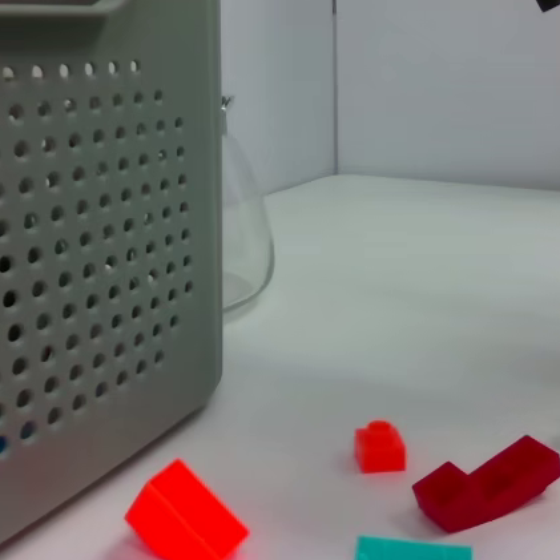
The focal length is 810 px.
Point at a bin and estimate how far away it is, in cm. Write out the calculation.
Position in the image: (53, 258)
Edges: (38, 0), (38, 519)
Apparent size = 519 - 0 = 519 px
True size ~ 15.4 cm
Distance from the camera = focal length * true size / apparent size = 810 * 15.4 / 519 = 24.0 cm
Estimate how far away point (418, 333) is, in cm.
41.4
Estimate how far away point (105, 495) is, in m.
0.278
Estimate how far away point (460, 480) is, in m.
0.258
